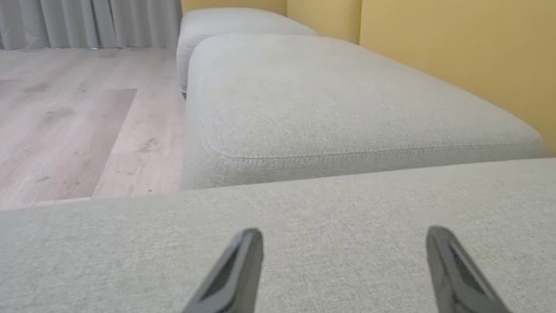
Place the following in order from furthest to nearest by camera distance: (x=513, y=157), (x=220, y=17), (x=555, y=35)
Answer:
(x=220, y=17)
(x=555, y=35)
(x=513, y=157)

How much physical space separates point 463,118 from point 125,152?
110.5 cm

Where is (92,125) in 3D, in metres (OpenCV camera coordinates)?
(-0.678, -0.109, 1.680)

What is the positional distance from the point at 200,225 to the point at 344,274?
0.358 ft

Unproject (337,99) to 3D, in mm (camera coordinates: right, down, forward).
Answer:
(92, -87, 653)

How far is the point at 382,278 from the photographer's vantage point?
21.4cm

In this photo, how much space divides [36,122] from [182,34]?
644 millimetres

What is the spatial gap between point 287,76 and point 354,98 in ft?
0.561

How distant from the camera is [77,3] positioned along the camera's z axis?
127.84 inches

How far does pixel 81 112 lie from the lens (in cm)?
182.5

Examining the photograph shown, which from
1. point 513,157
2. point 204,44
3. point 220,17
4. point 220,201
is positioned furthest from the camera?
point 220,17

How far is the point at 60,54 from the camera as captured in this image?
10.067ft

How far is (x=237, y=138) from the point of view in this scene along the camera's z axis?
55.6 centimetres

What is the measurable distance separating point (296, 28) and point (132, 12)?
1960 mm

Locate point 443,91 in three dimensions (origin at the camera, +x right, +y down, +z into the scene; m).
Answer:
(0.308, -0.124, 0.764)

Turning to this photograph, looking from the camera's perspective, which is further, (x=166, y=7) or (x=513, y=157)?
(x=166, y=7)

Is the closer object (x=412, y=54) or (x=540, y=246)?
(x=540, y=246)

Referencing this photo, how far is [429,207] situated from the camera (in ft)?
0.959

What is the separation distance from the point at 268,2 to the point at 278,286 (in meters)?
2.569

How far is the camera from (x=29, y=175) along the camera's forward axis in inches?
49.03

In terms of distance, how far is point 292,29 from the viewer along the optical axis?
5.692ft

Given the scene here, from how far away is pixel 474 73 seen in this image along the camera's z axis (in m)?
0.863

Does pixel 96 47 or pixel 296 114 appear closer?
pixel 296 114
